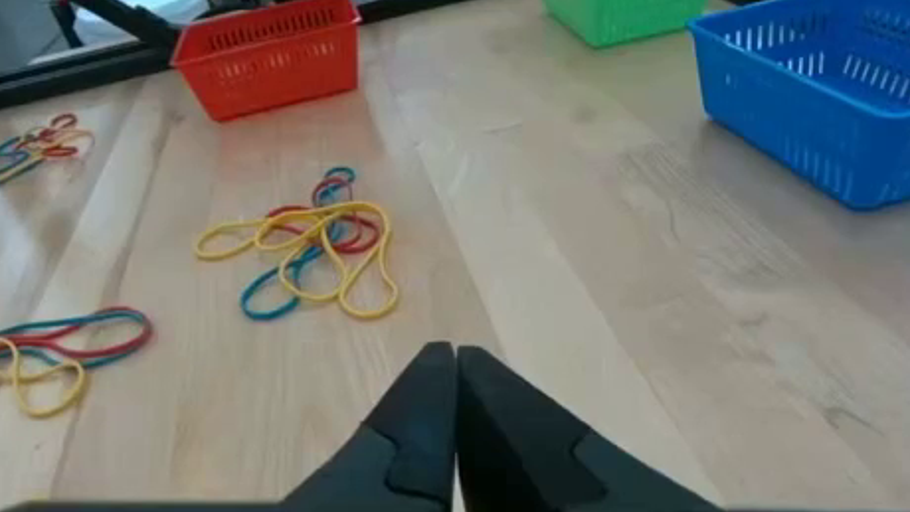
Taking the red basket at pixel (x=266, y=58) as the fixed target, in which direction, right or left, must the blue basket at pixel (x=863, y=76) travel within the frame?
left
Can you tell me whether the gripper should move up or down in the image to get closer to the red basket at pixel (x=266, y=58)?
up
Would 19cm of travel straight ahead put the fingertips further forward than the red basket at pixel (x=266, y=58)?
no
